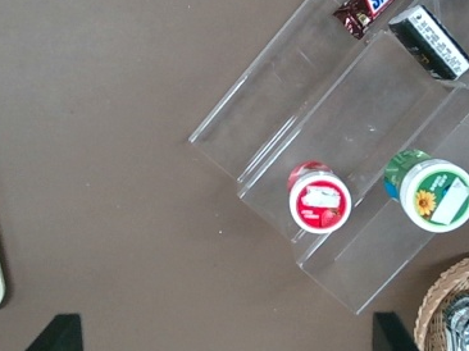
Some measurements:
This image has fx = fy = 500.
Scanning the photo from its right edge to its left, does the centre come before or after the green gum at (432, 186)?
after
Would a gripper nudging the green gum at (432, 186) straight to the image's closest side edge push it left or right?
right
Would the red bottle at (318, 199) have to move rightward in the picture to reach its centre?
no
Would it be wrong to say the red bottle at (318, 199) is in the left half of the picture?
yes
